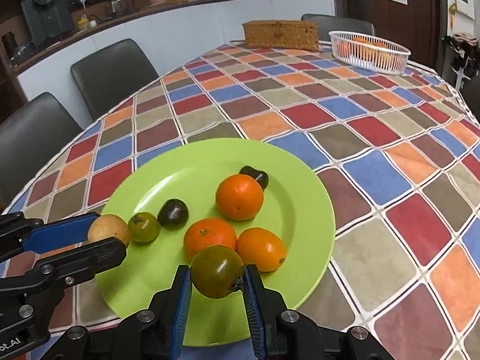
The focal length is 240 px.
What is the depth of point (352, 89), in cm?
37.1
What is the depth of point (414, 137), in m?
0.25
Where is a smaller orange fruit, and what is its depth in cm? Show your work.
Position in the image: (261, 248)
Endpoints: (237, 237), (284, 261)
Size in pixels = √((284 − 237)² + (261 − 237)²) = 53 px
Real size ≈ 3.7 cm
Distance from the camera = focal length × real size ÷ size in pixels = 240 × 3.7 ÷ 53 = 16.8 cm
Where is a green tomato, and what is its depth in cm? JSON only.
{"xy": [218, 270], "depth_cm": 11.3}
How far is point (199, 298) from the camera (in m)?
0.16
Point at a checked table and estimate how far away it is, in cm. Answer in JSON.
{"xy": [405, 182], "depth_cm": 20.6}
